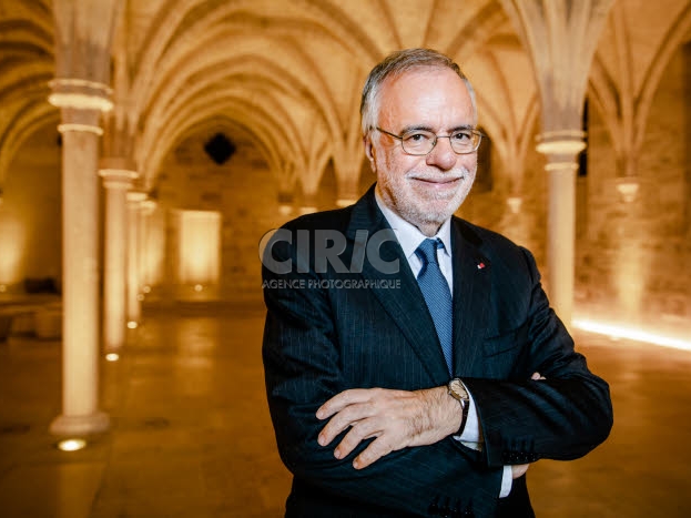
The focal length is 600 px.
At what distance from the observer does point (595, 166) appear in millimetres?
14330

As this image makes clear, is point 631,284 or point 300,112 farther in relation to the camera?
point 300,112

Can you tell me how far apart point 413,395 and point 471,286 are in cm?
34

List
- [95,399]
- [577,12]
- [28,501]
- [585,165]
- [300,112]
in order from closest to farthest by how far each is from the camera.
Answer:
[28,501] < [95,399] < [577,12] < [585,165] < [300,112]

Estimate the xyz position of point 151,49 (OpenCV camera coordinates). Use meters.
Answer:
(-3.14, -3.39, 9.56)

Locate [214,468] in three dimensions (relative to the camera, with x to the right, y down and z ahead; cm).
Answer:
(-99, 159, 450)

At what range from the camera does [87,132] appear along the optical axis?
547cm

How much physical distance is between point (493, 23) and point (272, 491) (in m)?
8.56

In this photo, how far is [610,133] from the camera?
12885 millimetres

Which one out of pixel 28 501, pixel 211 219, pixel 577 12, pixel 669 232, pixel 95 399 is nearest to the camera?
pixel 28 501

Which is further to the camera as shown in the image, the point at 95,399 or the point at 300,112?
the point at 300,112

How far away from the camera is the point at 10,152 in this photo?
20472 mm

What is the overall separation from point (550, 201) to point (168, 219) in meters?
19.0

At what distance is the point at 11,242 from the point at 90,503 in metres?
20.5

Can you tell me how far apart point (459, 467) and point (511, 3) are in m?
7.56

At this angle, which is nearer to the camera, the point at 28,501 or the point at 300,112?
the point at 28,501

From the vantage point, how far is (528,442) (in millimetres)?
1353

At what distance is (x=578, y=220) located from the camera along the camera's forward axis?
15322 millimetres

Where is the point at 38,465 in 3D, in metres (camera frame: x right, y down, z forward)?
(-2.37, 1.59, 4.55)

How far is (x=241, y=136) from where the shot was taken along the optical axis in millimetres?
24750

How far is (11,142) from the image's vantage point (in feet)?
66.5

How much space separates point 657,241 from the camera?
12563 mm

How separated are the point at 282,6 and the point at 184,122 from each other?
31.6 ft
